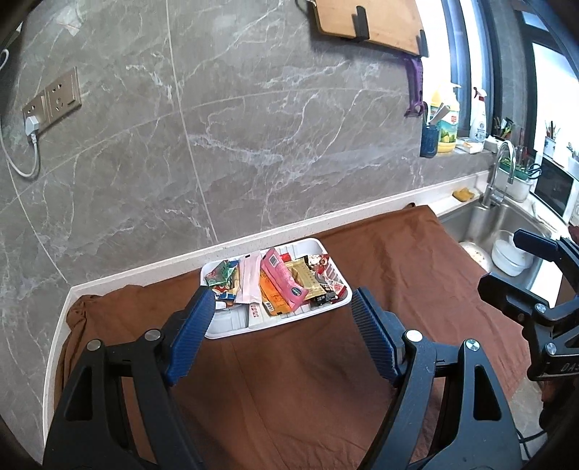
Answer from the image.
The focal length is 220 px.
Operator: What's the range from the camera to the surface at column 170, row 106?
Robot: Around 12.0 inches.
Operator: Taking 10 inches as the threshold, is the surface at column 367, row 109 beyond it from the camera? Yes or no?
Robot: Yes.
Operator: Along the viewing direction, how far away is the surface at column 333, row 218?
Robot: Around 21.5 inches.
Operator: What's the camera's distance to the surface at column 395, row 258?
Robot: Around 18.5 inches.
